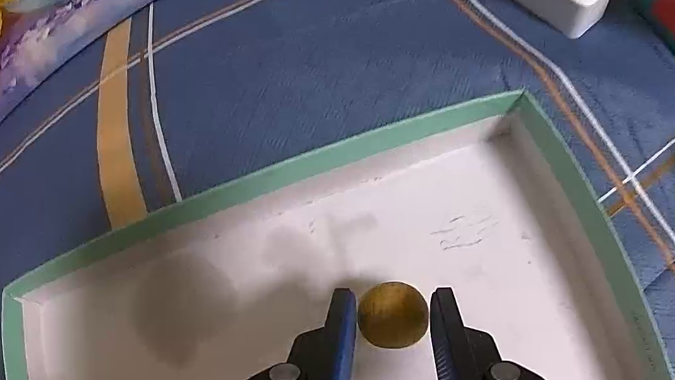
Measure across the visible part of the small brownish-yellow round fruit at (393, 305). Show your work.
Actual size ≈ 2.3 cm
Edge pixels: (393, 281), (393, 349)
Apparent size = 349 - 281 = 68 px
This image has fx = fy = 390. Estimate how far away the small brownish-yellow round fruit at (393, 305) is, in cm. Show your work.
Distance = focal length × actual size / apparent size = 390 × 2.3 / 68 = 13.2 cm
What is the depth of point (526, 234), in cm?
15.9
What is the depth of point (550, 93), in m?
0.18
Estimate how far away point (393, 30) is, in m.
0.21
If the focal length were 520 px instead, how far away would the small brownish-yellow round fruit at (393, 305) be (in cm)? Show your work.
Distance = focal length × actual size / apparent size = 520 × 2.3 / 68 = 17.6 cm
